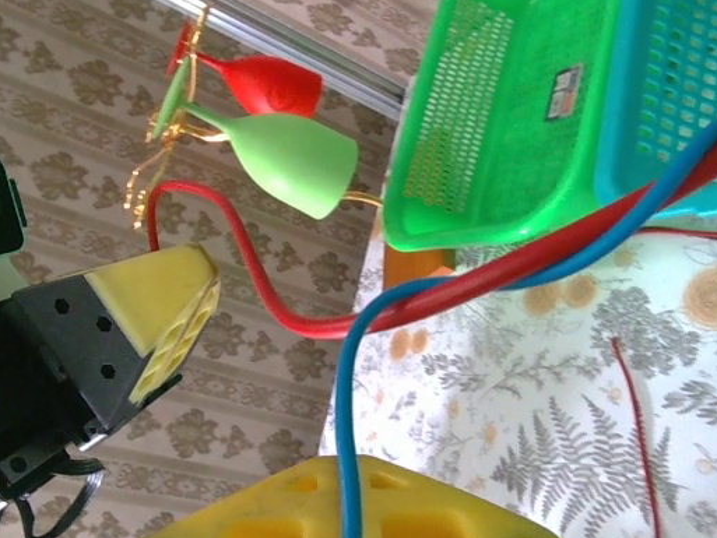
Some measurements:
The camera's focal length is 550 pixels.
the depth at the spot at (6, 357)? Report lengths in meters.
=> 0.189
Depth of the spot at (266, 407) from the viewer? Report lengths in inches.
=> 31.5
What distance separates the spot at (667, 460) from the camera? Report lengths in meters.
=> 0.342
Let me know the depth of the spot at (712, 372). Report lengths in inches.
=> 13.3
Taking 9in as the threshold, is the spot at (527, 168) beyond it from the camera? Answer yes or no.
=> Yes.
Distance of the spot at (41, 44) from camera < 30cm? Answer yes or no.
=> No.
